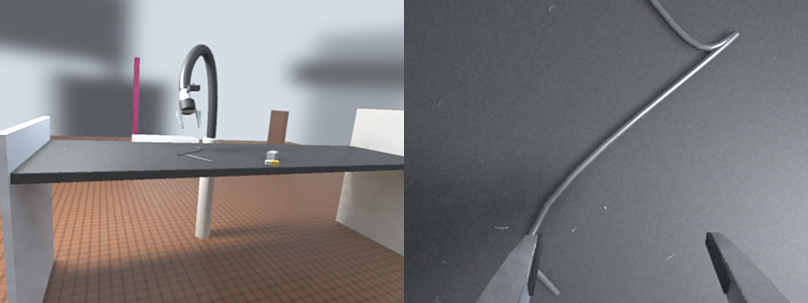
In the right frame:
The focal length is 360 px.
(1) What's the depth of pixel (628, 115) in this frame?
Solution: 263 millimetres.
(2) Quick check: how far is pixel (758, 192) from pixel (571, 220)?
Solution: 131 millimetres.
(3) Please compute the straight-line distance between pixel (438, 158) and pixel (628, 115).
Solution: 146 millimetres.
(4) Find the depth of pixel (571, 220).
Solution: 260 millimetres.
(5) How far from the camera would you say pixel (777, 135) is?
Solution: 254 millimetres.
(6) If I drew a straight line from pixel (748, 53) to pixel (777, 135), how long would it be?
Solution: 63 millimetres.
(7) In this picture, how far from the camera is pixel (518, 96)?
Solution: 271 millimetres.
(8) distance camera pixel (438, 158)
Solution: 271 millimetres.
